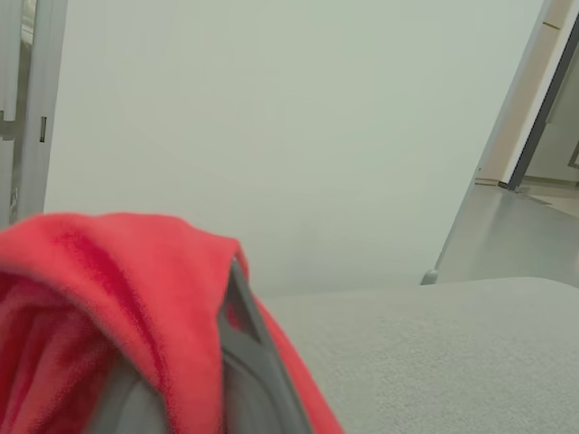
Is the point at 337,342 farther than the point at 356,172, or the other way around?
the point at 356,172

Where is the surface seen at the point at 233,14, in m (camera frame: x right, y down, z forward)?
(-0.080, -0.284, 0.727)

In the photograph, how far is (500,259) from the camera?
2359mm

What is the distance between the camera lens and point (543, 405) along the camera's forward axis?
522 millimetres

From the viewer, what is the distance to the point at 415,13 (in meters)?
0.913

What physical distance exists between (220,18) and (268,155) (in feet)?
0.751

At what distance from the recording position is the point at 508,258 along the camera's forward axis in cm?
240.7

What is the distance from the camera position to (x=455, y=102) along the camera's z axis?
105.7 centimetres

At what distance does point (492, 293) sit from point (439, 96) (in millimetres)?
392

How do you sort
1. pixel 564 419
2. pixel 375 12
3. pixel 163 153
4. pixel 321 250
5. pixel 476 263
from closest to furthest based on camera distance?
pixel 564 419 → pixel 163 153 → pixel 375 12 → pixel 321 250 → pixel 476 263

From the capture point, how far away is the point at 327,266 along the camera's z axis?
3.406ft

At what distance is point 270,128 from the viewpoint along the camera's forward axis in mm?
834

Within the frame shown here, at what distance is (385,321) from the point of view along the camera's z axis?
2.083 feet

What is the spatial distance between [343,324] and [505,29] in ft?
2.401

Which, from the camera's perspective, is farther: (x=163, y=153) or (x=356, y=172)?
(x=356, y=172)

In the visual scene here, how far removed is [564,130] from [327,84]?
358.3 cm

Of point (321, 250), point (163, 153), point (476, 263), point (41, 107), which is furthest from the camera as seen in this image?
point (476, 263)

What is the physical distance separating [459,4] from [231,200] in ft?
1.703

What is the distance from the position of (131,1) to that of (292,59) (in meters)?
0.268

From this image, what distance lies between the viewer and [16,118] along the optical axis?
61.6 centimetres

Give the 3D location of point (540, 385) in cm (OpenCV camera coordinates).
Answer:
(26.0, 17.8, 56.4)

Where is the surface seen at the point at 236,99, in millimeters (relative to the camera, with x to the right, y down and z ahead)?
(-82, -179, 781)

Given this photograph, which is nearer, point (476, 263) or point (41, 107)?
point (41, 107)
